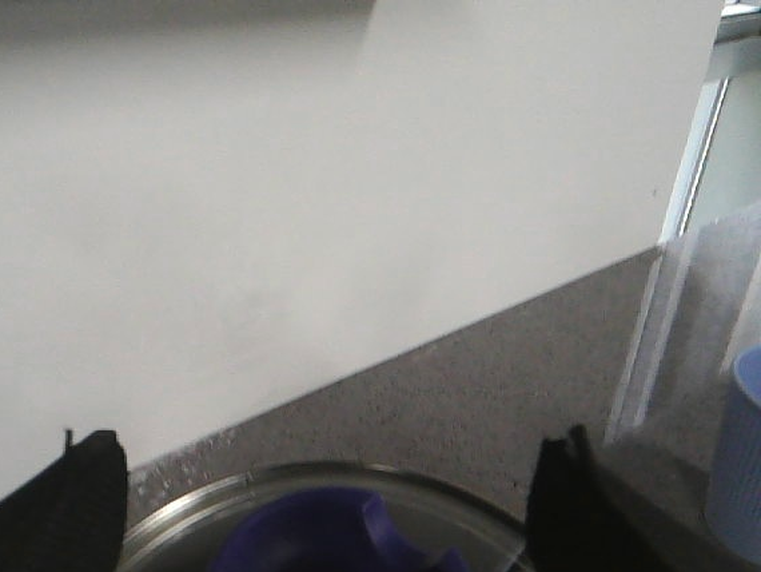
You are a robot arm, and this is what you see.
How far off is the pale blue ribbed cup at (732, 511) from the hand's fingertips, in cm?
That's about 38.4 cm.
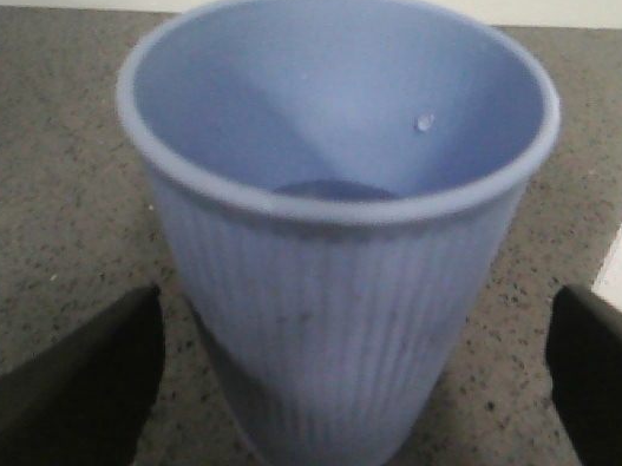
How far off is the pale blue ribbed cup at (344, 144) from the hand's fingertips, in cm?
That's about 6.0 cm.
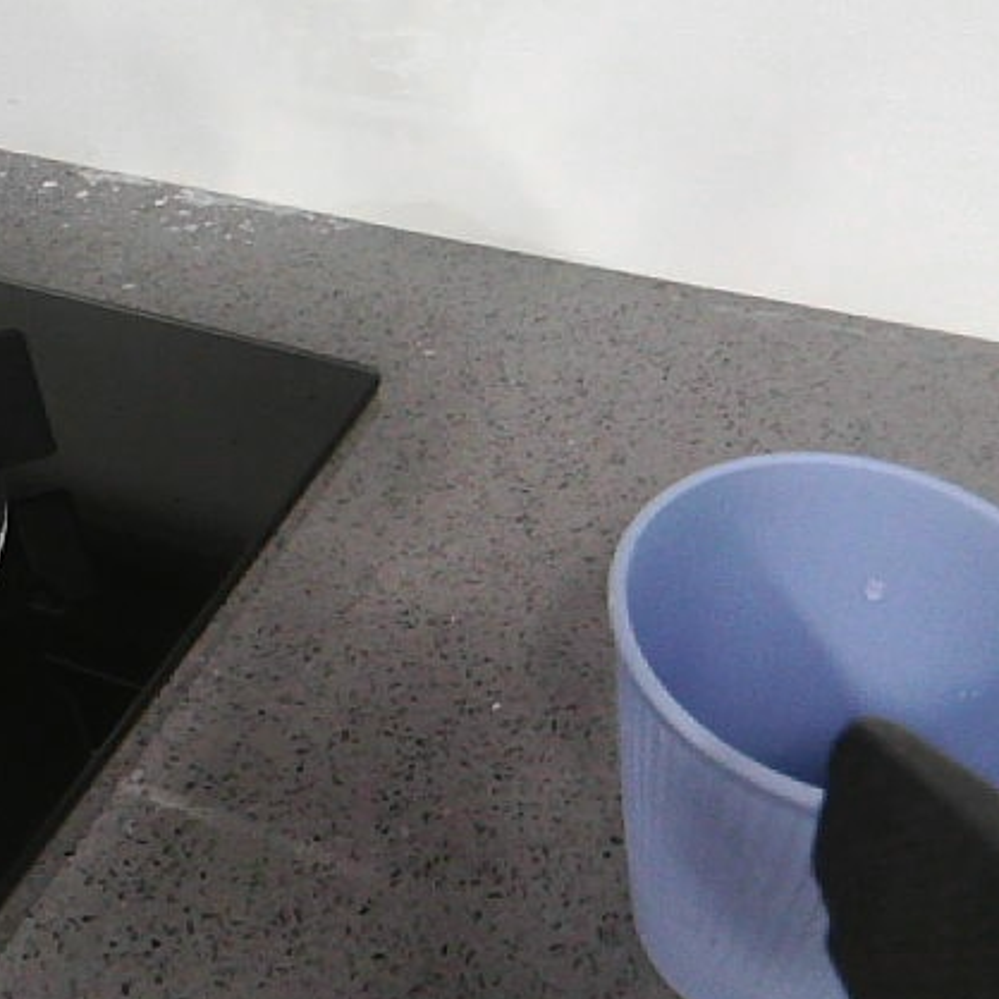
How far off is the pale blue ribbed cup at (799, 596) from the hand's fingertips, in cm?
That's about 14.2 cm.
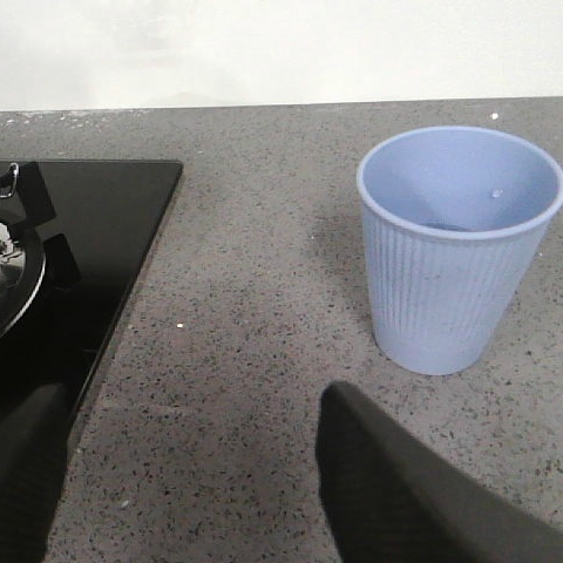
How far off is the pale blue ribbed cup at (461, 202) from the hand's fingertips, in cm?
That's about 22.4 cm.
